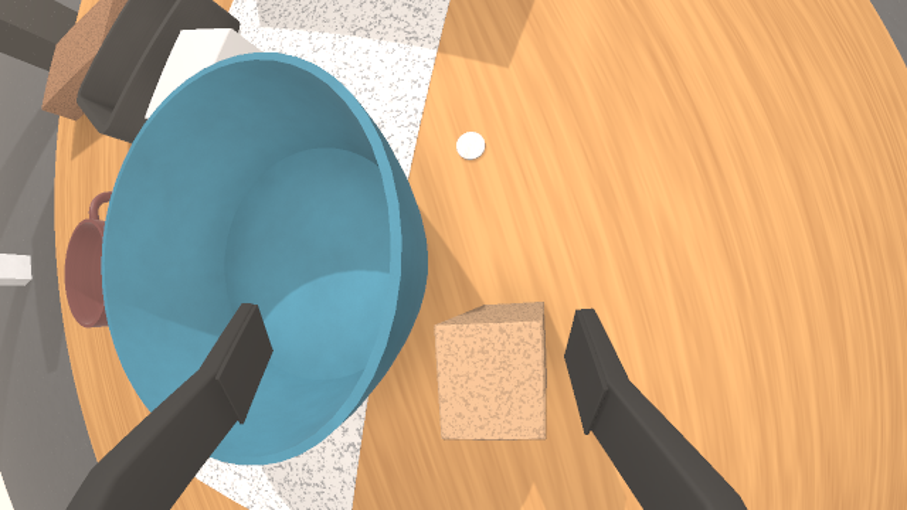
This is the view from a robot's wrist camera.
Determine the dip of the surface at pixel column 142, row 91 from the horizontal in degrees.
90

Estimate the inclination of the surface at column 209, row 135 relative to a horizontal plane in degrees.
80

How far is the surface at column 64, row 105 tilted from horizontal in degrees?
90

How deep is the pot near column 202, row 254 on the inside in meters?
0.111

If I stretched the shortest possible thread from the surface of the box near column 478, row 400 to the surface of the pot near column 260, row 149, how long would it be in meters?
0.019

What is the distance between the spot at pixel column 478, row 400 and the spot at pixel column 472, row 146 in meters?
0.189

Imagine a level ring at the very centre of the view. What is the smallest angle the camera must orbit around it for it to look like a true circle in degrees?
13

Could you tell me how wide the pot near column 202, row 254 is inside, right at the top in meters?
0.221

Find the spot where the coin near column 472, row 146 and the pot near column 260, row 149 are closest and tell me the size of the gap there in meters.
0.043

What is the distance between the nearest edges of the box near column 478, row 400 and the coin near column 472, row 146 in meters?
0.101

